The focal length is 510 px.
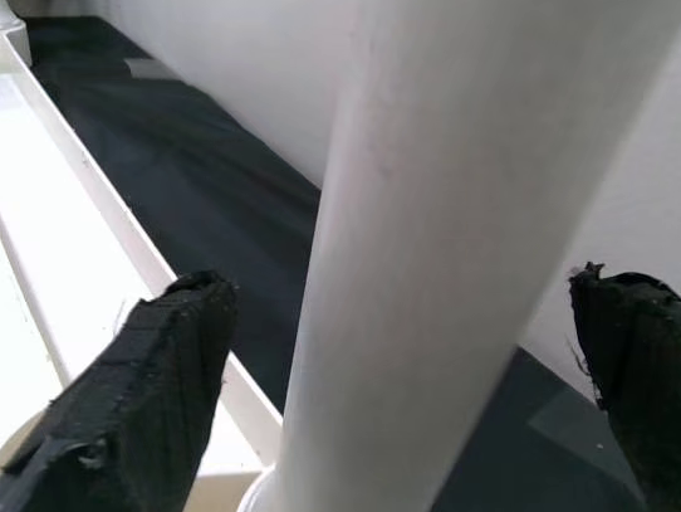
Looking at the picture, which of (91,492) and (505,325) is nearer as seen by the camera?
(91,492)

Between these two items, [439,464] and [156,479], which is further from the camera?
[439,464]

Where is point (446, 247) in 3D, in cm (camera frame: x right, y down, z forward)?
(1.5, -0.1, 7.2)

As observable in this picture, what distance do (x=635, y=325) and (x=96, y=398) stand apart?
7.9 centimetres

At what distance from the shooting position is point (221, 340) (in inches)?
3.72

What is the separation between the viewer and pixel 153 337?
74mm

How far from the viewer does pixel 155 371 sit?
0.070 m

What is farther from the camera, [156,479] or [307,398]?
[307,398]

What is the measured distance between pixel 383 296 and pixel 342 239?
0.011 meters

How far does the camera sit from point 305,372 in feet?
0.334

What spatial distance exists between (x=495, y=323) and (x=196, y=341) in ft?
0.165

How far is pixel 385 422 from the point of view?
0.297ft

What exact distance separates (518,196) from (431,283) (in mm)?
18

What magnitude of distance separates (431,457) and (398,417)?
0.052 ft

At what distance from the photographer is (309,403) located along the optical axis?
100 mm

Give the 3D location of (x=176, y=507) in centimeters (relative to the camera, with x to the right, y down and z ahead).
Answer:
(-2.5, 3.8, 8.0)

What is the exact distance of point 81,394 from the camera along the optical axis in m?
0.066

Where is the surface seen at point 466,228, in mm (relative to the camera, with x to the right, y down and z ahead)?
(18, -4, 71)

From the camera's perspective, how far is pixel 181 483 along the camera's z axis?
81mm

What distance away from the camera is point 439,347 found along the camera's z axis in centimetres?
8.3

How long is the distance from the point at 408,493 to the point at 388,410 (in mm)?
25
